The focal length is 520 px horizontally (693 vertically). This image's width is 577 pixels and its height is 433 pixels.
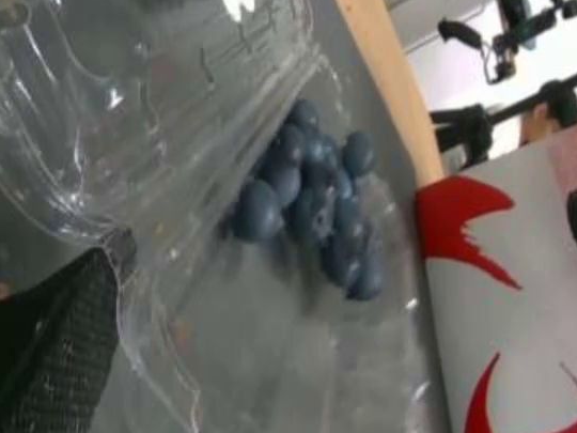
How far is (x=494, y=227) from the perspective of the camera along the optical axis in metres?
0.486

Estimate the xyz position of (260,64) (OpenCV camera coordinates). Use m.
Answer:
(-0.014, -0.057, 0.256)

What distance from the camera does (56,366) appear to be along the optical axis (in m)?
0.085

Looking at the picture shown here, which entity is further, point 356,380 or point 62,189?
point 356,380

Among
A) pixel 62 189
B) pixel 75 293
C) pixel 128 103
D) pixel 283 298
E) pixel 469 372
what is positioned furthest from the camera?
pixel 469 372

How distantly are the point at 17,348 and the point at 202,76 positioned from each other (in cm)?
14.2

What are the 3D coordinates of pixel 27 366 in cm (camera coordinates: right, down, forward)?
(-3.8, 1.6, 7.8)

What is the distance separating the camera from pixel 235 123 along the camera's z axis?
0.222 meters

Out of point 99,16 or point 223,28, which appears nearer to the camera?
point 99,16

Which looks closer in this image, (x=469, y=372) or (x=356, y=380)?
(x=356, y=380)

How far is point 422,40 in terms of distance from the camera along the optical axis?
2.979m

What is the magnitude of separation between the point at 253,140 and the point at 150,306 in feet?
0.302

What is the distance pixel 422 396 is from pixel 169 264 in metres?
0.299

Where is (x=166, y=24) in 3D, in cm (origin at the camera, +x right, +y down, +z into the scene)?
(-4.7, -5.5, 19.7)

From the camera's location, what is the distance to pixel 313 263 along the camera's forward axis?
27.4cm

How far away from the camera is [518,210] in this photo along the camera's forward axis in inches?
18.89

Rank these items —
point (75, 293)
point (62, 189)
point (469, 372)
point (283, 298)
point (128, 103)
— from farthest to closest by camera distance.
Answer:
point (469, 372), point (283, 298), point (128, 103), point (62, 189), point (75, 293)

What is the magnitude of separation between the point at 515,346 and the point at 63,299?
1.380 ft

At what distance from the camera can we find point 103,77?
0.160 meters

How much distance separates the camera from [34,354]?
80 mm

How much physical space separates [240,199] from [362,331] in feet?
0.445

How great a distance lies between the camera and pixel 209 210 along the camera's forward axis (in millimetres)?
194

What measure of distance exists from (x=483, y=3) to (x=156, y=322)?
10.368 feet
